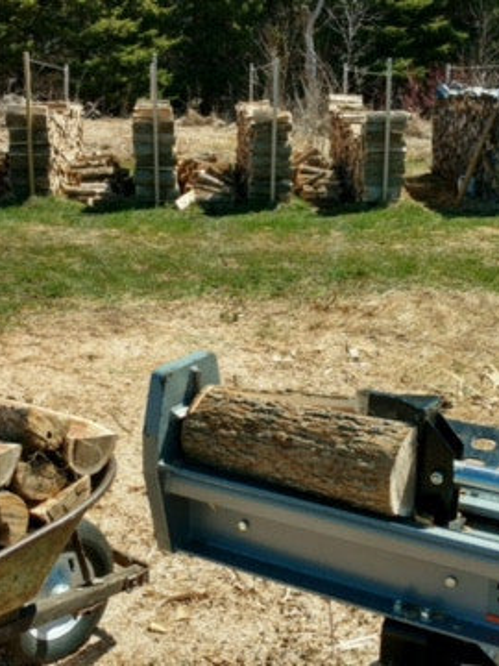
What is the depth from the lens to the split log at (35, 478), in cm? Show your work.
Edges: (18, 461), (57, 495)
Actual span across the view ~ 17.4 cm
Span in pixels = sqrt((57 - 18)**2 + (495 - 461)**2) = 52 px
Focal length ~ 980 px
Distance from the camera = focal length * actual span / span in pixels = 980 * 17.4 / 52 = 327.9 cm
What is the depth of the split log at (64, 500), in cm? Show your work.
Edges: (32, 520), (92, 484)
Actual span across the view ~ 23.6 cm
Span in pixels = sqrt((92 - 32)**2 + (520 - 484)**2) = 70 px
Distance from the camera = focal length * actual span / span in pixels = 980 * 23.6 / 70 = 330.4 cm
